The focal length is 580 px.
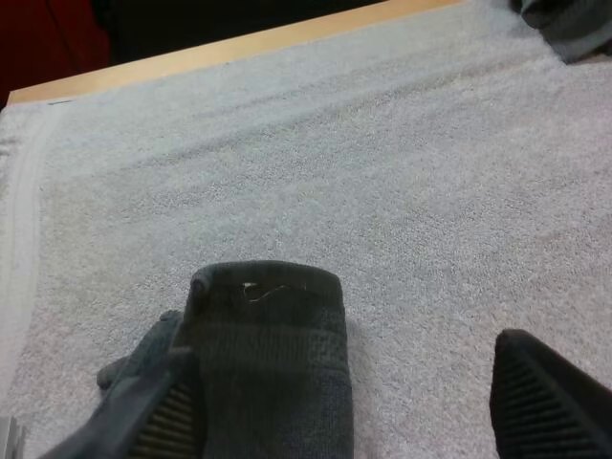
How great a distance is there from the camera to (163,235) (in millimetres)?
363

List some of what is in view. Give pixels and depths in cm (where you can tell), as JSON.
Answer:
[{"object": "folded towel", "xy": [267, 354]}, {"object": "crumpled towel", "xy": [574, 24], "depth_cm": 42.6}]

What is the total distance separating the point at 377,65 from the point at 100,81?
23.9 cm

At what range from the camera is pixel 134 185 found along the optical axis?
39.7 centimetres

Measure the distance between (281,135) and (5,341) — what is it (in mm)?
215

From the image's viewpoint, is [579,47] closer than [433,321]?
No

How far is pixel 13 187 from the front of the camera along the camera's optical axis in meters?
0.412

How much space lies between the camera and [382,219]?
353 millimetres

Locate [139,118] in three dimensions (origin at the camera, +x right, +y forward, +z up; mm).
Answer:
(-139, 451, 94)

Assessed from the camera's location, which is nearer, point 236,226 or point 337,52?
point 236,226

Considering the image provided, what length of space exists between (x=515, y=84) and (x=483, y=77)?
0.024 metres

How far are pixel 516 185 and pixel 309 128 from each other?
0.146m

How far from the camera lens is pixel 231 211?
36.9 cm

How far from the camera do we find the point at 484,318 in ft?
0.984

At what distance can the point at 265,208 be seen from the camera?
1.206ft

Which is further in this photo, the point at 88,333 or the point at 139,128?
the point at 139,128

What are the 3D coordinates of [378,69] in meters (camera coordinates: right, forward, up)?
(0.045, 0.449, 0.131)

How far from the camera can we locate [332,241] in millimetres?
344
